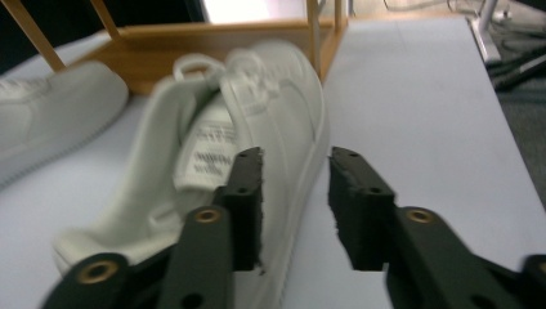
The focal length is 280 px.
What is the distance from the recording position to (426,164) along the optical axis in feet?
0.741

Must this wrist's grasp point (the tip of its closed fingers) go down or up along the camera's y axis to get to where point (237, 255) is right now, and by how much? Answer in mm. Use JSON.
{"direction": "down", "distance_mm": 21}

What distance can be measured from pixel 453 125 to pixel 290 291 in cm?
20.5

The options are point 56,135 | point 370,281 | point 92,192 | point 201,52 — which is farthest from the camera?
point 201,52

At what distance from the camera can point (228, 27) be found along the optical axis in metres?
0.507

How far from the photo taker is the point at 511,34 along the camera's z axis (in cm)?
161.3

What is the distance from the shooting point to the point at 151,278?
0.060m

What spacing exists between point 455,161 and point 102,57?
22.37 inches

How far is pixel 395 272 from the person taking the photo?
67 millimetres

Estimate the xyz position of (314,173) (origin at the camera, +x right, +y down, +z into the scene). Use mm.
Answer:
(34, 15, 227)

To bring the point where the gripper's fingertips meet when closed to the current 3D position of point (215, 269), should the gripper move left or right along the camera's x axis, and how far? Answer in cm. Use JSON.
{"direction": "left", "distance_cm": 2.0}

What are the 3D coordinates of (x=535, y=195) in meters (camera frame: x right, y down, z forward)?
(0.181, 0.028, 0.192)

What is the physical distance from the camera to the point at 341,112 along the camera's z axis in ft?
0.951

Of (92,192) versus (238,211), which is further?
(92,192)

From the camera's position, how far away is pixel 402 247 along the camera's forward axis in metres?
0.063

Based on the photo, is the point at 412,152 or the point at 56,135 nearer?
the point at 412,152

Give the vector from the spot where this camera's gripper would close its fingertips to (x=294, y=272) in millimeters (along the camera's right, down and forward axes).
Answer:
(5, 70, 69)

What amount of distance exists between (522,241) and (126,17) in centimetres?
199.9

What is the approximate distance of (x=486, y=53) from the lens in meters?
1.461

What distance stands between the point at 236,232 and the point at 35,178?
1.060ft

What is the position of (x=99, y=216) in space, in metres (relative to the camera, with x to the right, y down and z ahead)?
(-0.150, 0.055, 0.242)

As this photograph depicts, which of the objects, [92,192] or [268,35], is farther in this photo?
[268,35]

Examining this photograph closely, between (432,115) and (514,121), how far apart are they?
1216 mm

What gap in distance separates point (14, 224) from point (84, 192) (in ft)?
0.197

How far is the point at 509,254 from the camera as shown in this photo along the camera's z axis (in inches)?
6.62

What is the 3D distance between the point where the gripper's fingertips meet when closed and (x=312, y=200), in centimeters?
11.3

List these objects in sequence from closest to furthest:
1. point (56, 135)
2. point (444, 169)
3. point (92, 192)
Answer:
point (444, 169) → point (92, 192) → point (56, 135)
